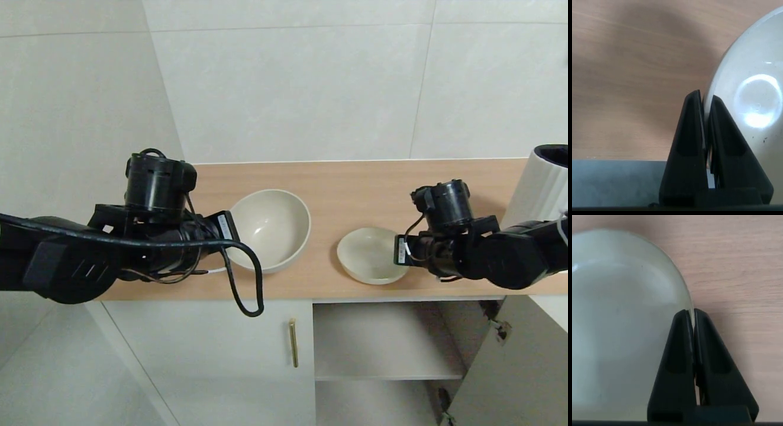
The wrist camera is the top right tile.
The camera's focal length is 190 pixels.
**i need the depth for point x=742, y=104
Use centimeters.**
16.5

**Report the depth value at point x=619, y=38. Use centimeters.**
19.9

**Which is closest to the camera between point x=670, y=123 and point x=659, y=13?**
point x=670, y=123

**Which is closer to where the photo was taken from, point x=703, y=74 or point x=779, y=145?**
point x=779, y=145

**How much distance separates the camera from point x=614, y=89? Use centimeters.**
18.2

